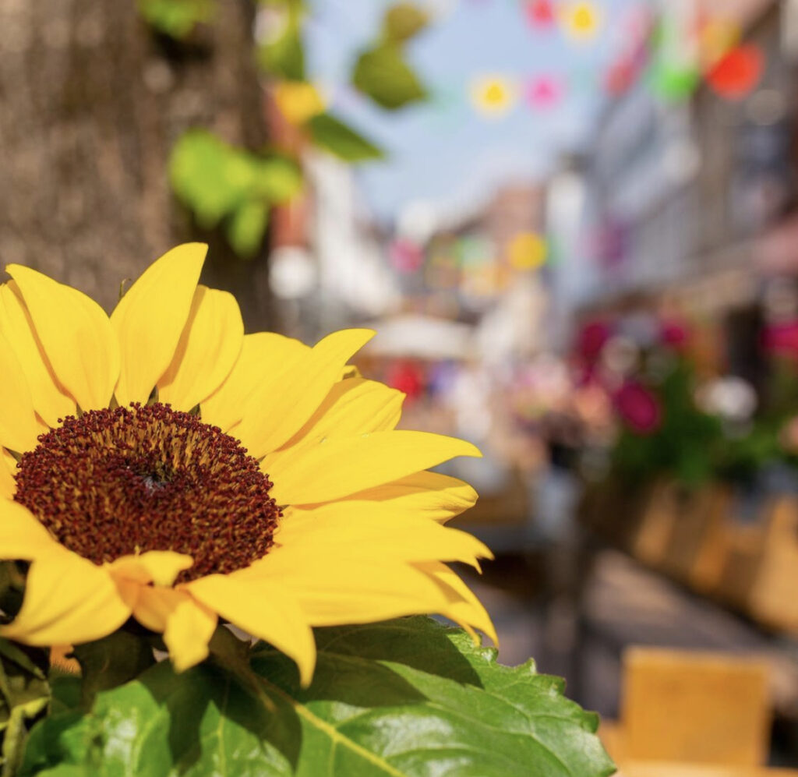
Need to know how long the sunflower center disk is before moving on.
About 6.5 cm

